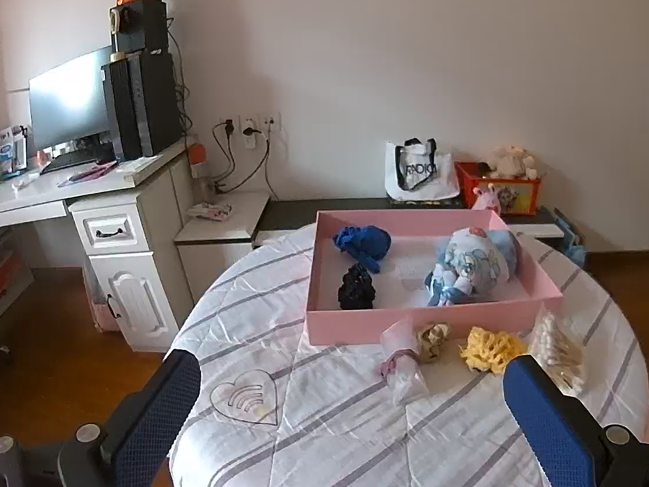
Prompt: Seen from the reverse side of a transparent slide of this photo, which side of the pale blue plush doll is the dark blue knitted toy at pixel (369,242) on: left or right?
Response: Right.

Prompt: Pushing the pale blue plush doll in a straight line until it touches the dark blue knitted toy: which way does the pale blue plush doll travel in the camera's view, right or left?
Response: Left.

